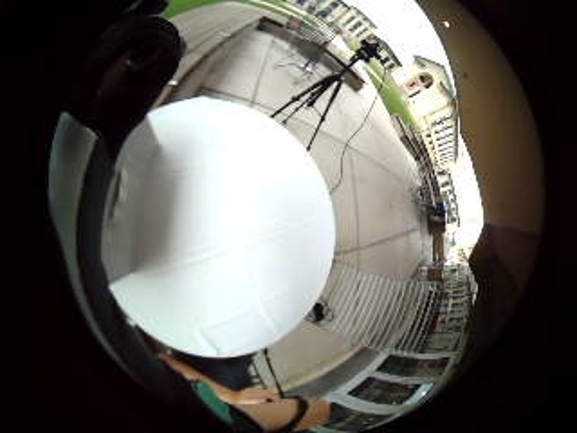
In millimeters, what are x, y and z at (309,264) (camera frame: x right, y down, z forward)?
(52, 177, 411)

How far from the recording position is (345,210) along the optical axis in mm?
1725

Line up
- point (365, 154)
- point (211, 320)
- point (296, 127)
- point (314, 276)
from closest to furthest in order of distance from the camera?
point (211, 320) → point (314, 276) → point (296, 127) → point (365, 154)

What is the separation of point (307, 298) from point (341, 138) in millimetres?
2239

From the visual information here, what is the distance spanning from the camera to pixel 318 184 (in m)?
0.476

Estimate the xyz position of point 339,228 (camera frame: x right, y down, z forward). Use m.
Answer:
(0.582, 0.246, 1.628)

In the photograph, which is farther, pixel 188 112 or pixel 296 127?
pixel 296 127

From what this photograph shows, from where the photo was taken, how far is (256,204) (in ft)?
1.185

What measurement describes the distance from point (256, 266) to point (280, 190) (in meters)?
0.224

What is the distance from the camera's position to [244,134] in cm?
36.8

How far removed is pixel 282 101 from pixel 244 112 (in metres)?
1.495

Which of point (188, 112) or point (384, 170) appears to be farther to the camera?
point (384, 170)

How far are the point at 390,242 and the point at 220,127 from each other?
9.957 ft

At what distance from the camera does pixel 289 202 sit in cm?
41.0

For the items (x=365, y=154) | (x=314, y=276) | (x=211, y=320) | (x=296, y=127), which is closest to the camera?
(x=211, y=320)

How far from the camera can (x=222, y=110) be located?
1.092 ft

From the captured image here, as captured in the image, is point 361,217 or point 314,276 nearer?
point 314,276

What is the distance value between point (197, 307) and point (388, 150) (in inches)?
167.54

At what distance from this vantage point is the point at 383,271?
205.3 cm

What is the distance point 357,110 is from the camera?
8.354 feet

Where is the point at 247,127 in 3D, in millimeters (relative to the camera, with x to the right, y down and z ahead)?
(-140, -254, 374)

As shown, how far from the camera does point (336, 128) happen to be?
1.937m

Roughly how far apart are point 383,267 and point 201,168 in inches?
111.16
